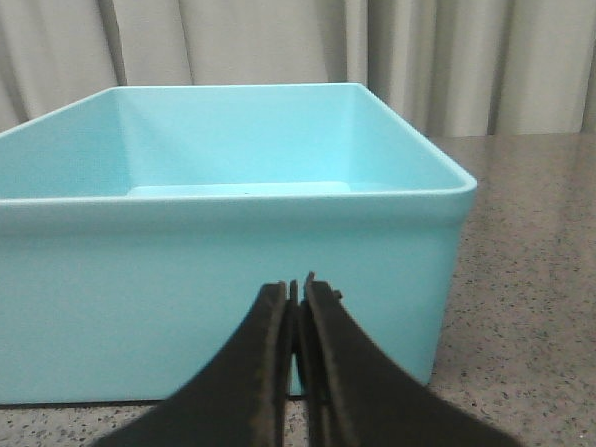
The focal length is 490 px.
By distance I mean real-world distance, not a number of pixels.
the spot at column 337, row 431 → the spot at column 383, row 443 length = 9 millimeters
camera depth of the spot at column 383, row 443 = 58 millimeters
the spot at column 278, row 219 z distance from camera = 182 millimeters
